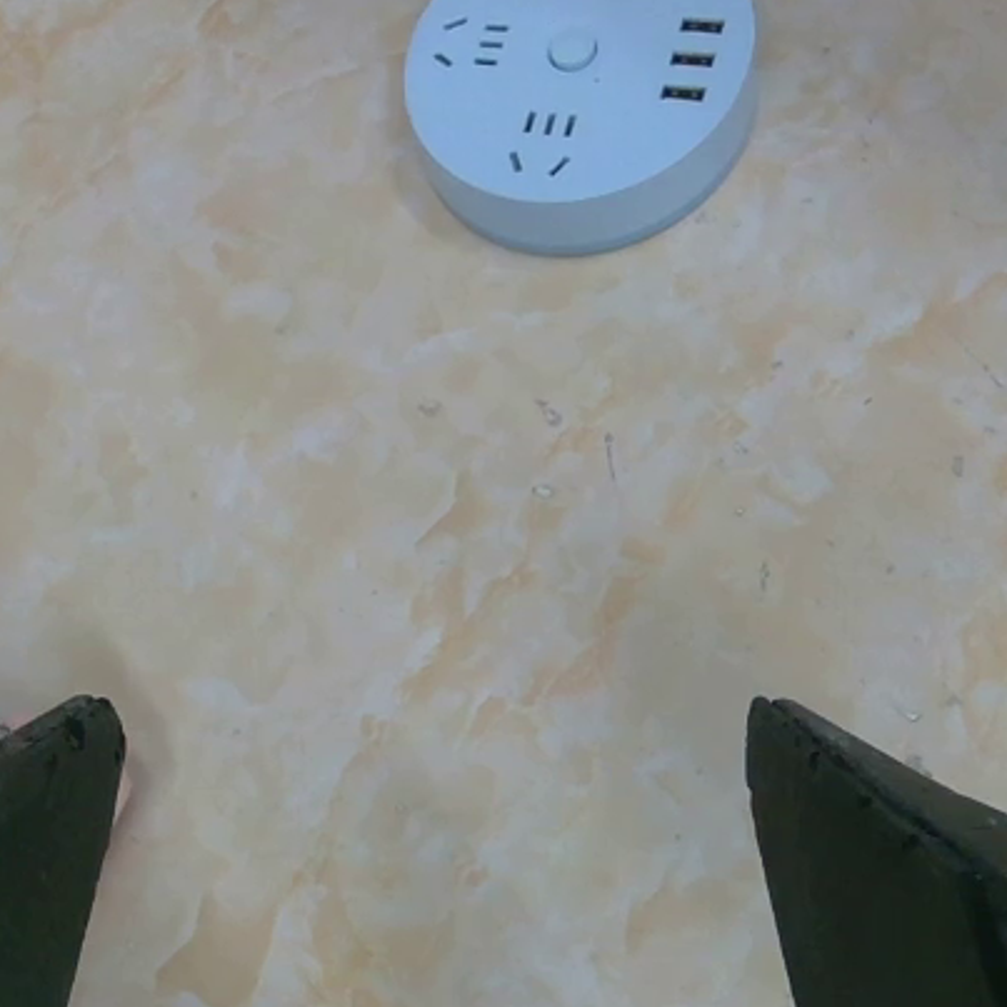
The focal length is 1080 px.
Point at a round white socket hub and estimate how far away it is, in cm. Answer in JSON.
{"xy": [578, 86], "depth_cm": 32.5}
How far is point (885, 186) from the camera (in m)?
0.323
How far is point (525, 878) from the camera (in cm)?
29.7
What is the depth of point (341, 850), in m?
0.312
